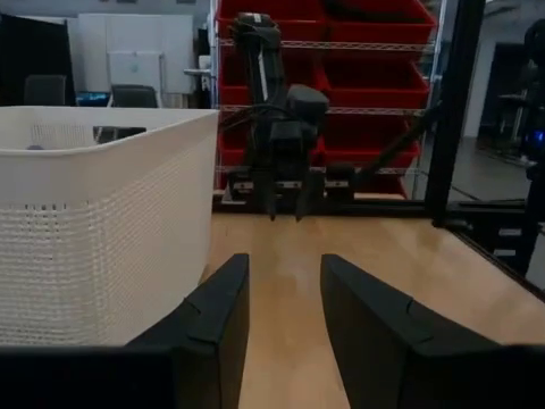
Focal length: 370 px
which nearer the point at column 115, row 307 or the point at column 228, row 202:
the point at column 115, row 307
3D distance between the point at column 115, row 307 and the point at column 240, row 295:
16 centimeters
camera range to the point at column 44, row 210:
17 centimeters
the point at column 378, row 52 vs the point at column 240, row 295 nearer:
the point at column 240, row 295
